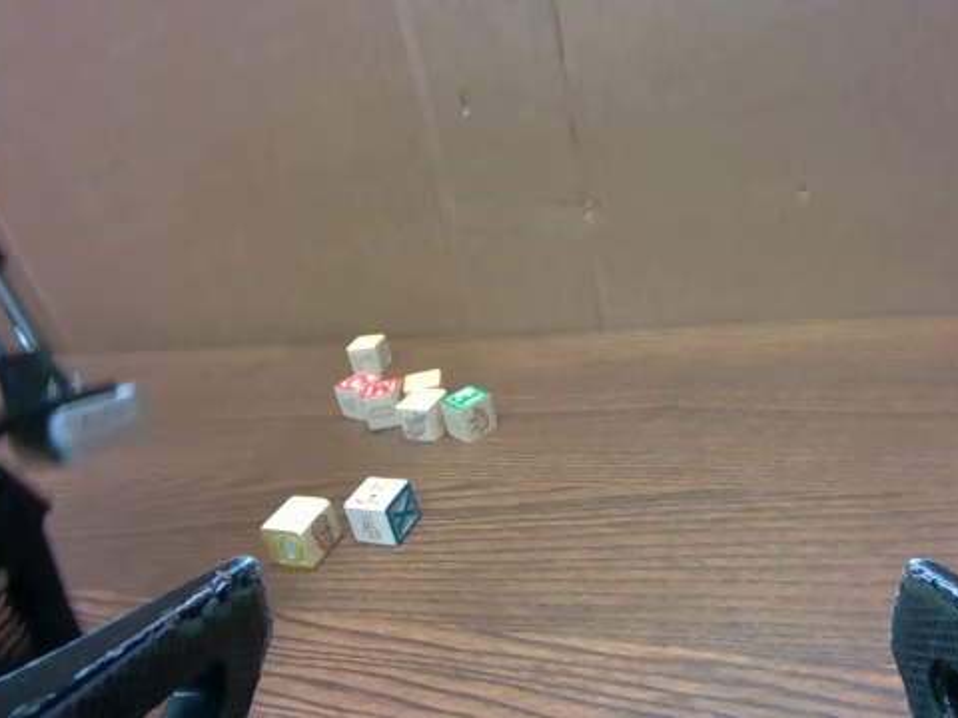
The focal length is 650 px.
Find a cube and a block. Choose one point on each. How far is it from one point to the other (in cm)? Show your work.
Cube: at (470, 415), depth ≈ 49.1 cm
Block: at (300, 529), depth ≈ 38.5 cm
Gap across the image ≈ 10.2 cm
Depth gap = 49.1 - 38.5 = 10.6 cm
Distance = sqrt(gap across the image^2 + depth gap^2) = sqrt(10.2^2 + 10.6^2) = 14.7 cm
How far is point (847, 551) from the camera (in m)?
0.340
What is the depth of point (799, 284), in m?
0.587
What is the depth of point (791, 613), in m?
0.310
